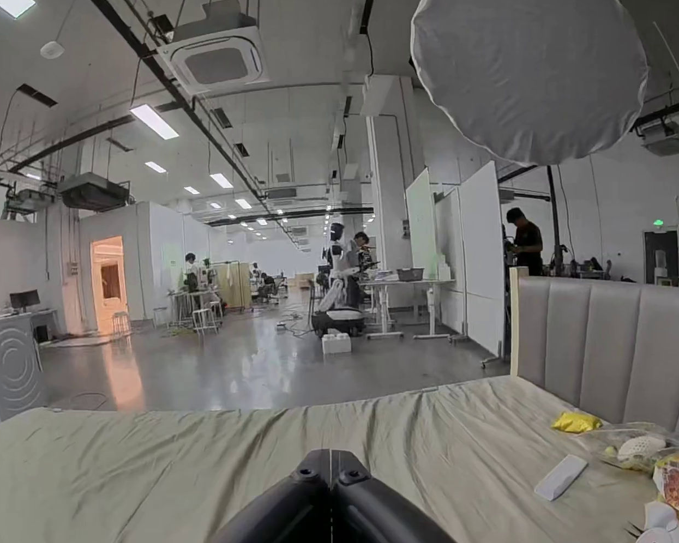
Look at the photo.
**how far the point at (116, 529) from the point at (207, 303)
Options: 1313 cm | 612 cm | 285 cm**
612 cm

**From where the camera stands, is the point at (236, 183) or the point at (539, 374) closer?
Options: the point at (236, 183) | the point at (539, 374)**
the point at (539, 374)

**Estimate the camera's range to the point at (207, 303).
Options: 1434 cm | 385 cm | 926 cm | 597 cm**
597 cm

**What's the straight distance from the point at (236, 183) over to the point at (69, 246)?
Options: 822 cm | 448 cm | 1510 cm | 244 cm**
448 cm

